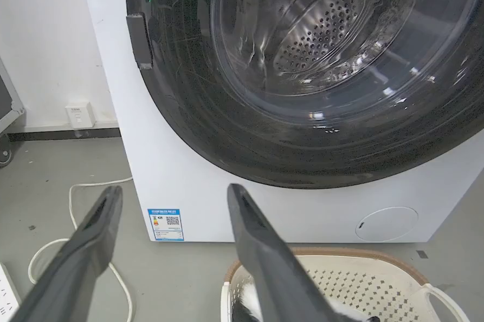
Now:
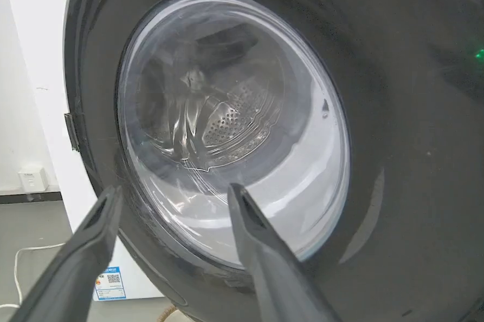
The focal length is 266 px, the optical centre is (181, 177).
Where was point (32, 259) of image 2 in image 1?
[85, 195]
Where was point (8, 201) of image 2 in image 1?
[57, 137]
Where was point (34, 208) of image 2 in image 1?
[83, 145]
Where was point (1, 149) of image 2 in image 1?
[46, 81]
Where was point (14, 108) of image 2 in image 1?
[56, 33]
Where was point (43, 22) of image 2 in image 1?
out of view
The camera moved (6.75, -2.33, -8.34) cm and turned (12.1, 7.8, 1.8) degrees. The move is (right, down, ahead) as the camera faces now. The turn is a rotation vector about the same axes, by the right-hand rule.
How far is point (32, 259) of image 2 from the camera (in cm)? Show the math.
Match in image 1: (85, 195)
Lens distortion: small
Corrected for the turn = (85, 195) rotated by (-12.1, -7.8, -1.8) degrees = (38, 260)
Shift in x = 38 - 32 = 6 px, too small to triangulate
Estimated depth ≈ 84.0 cm
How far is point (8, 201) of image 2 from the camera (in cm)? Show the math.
Match in image 1: (57, 137)
Lens distortion: small
Corrected for the turn = (57, 137) rotated by (-12.1, -7.8, -1.8) degrees = (10, 197)
Shift in y = 197 - 201 = -4 px, too small to triangulate
Estimated depth ≈ 115.8 cm
